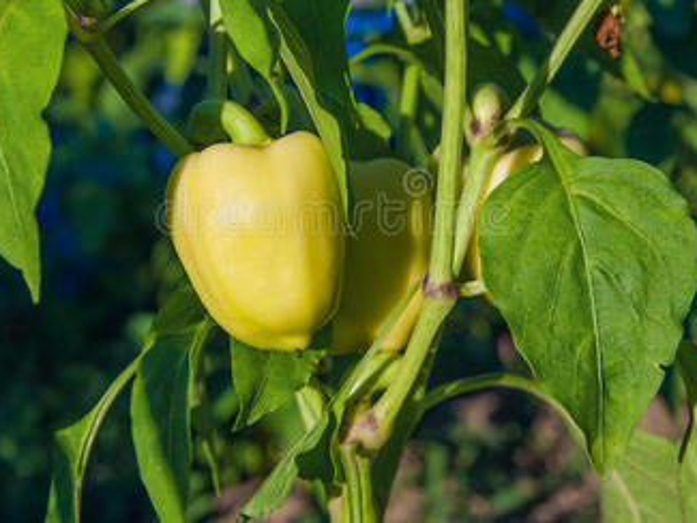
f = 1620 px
Where along the depth axis is the small unripe pepper @ (260, 236), counting from the camera?
Roughly 0.65 m from the viewpoint.
Where along the depth axis is the green leaf @ (590, 281), counting from the camera?
Roughly 0.61 m from the viewpoint.
width of the small unripe pepper @ (260, 236)?
About 0.07 m across.
Give an estimate of the distance between the green leaf @ (590, 281) and the small unripe pepper @ (260, 236).
Roughly 0.13 m in a straight line.
